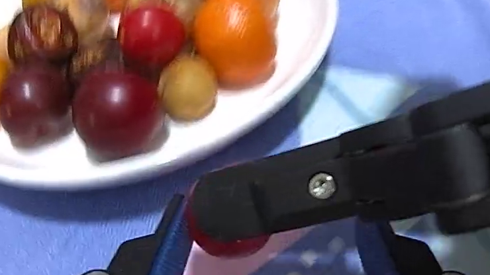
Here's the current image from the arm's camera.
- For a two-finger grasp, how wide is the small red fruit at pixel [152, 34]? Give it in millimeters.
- 30 mm.
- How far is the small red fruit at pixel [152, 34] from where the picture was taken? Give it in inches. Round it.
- 7 in.
